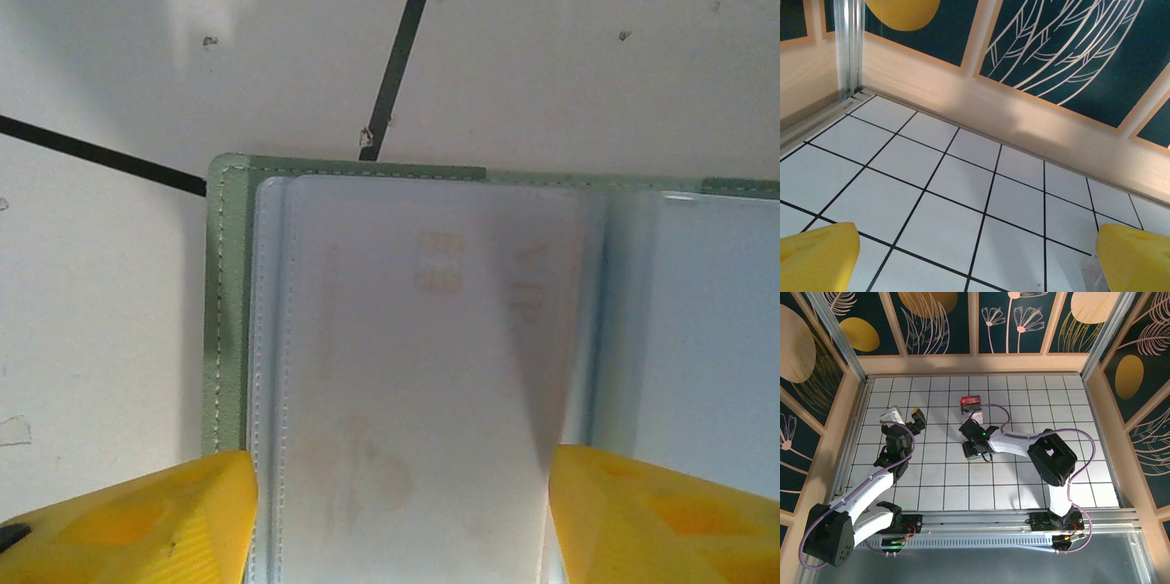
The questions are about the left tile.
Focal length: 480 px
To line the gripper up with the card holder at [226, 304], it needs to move 3.8 centimetres left.
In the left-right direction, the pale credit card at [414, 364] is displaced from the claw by 0.3 centimetres right.
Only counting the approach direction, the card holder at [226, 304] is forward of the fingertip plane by 2.5 centimetres.
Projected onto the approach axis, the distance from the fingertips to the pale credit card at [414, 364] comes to 0.7 centimetres.
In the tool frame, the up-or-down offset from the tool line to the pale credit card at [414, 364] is 2.1 centimetres up.
